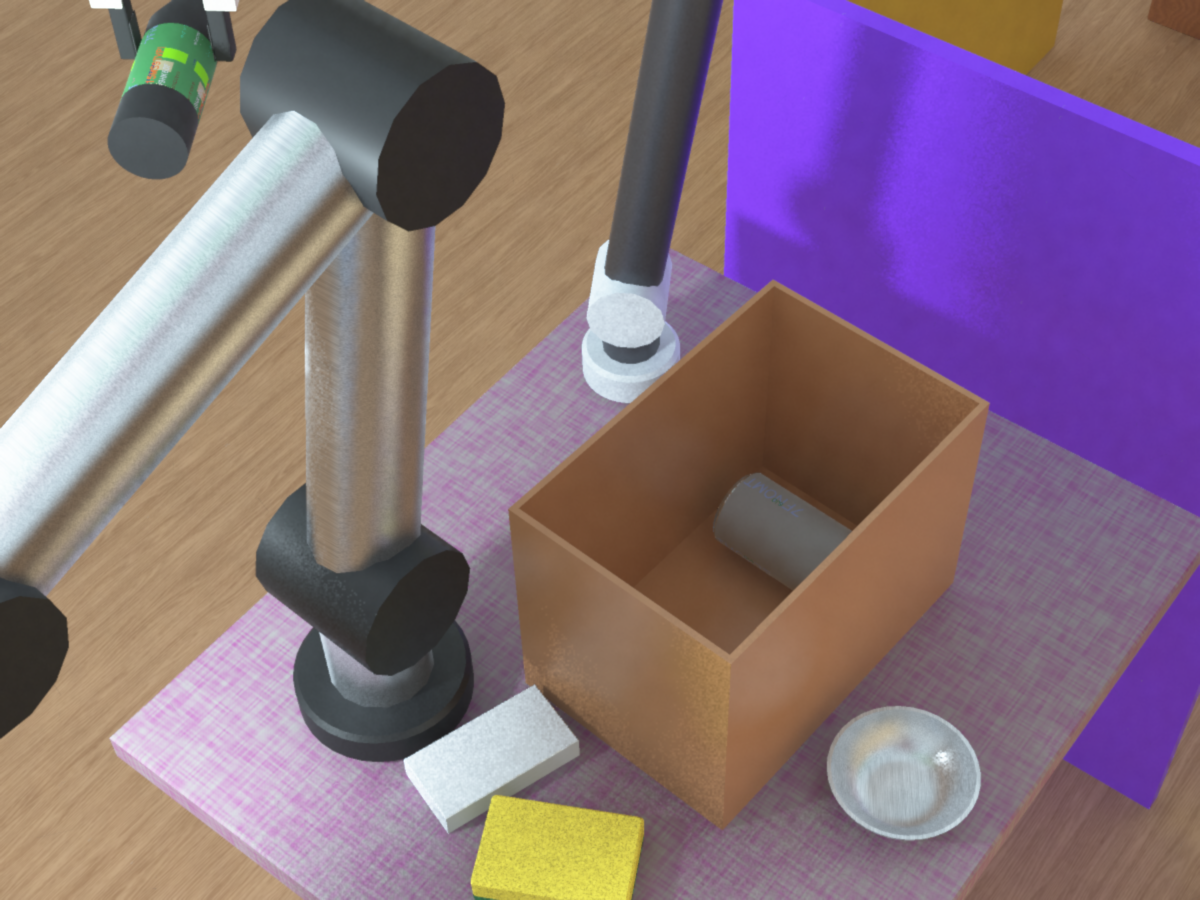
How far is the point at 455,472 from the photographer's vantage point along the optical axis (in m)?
1.59

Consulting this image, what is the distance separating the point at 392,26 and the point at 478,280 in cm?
164.8

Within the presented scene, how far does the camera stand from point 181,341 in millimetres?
1025

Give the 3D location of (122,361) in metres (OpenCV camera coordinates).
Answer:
(-0.266, -0.049, 1.021)

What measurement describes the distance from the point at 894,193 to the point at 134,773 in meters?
1.13

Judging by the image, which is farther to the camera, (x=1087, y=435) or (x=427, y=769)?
(x=1087, y=435)

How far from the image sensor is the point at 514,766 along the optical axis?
137.5 cm

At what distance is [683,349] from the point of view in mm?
1683

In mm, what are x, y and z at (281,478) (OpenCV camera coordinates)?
(-427, 38, 2461)

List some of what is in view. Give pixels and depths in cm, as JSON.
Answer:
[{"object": "can", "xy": [776, 529], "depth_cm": 146.3}, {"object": "box", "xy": [491, 757], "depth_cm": 138.1}]

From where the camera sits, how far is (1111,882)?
2.05 meters

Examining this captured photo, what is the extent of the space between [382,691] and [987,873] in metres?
0.95

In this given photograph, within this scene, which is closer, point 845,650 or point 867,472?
point 845,650

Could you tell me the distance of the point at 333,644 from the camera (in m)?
1.35

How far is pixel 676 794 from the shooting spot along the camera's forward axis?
138.0cm

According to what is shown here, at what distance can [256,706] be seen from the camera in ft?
4.73

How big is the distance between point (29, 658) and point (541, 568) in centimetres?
39.0
